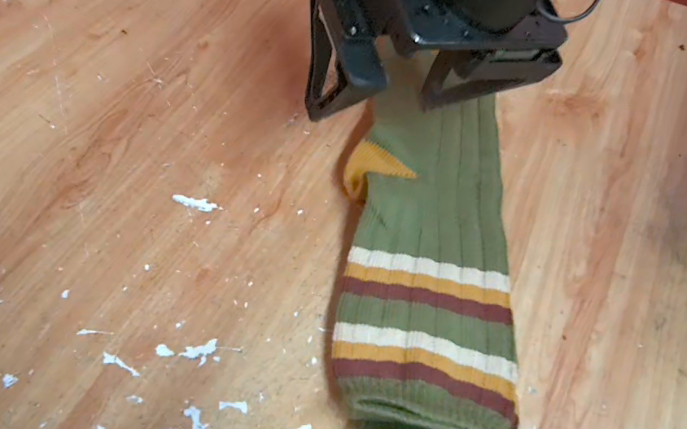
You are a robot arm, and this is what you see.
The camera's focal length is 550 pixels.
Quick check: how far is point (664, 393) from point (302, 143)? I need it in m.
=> 0.243
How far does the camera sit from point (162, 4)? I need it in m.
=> 0.423
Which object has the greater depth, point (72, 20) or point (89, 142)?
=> point (72, 20)
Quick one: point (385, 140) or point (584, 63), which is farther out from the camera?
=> point (584, 63)
